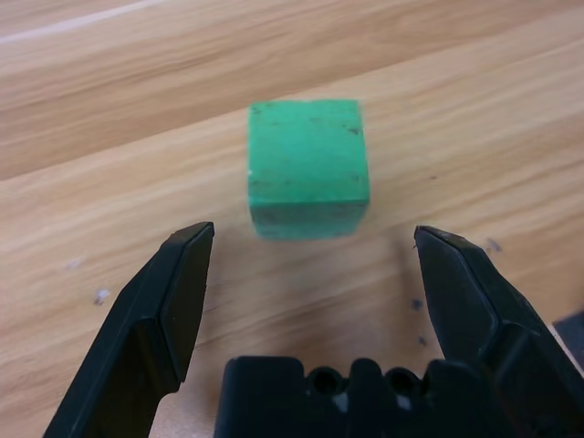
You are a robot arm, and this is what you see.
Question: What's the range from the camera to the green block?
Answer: 11.5 cm

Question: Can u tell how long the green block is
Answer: 5.5 cm

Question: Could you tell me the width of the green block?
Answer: 3.8 cm

